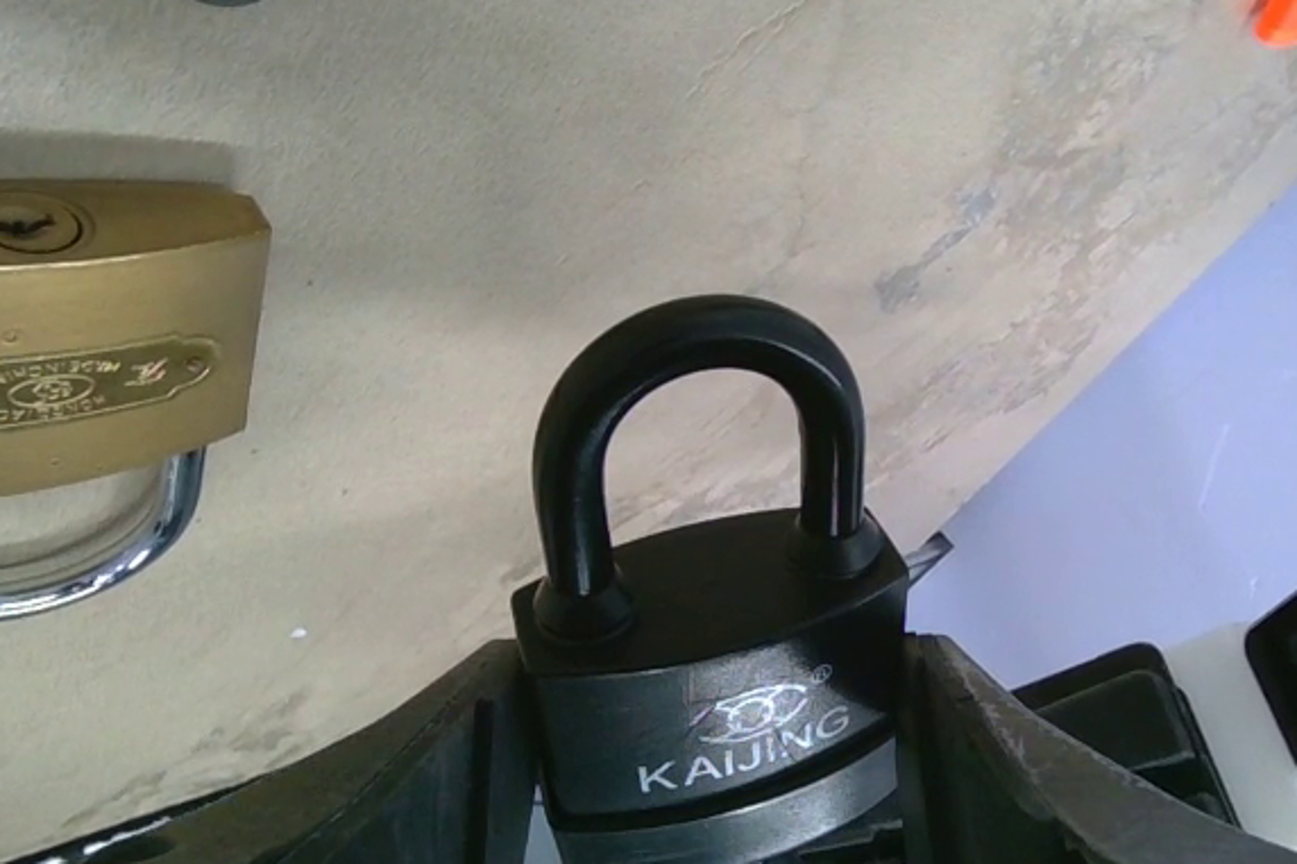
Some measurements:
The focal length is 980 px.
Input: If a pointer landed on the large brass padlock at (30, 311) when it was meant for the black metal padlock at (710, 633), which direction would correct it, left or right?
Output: right
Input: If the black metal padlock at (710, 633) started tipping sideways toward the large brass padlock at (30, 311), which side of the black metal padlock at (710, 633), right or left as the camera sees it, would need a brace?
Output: left
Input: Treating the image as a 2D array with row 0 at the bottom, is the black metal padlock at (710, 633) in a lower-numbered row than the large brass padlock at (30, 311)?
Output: yes
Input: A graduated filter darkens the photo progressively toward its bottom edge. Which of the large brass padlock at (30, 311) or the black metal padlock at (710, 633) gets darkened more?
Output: the black metal padlock
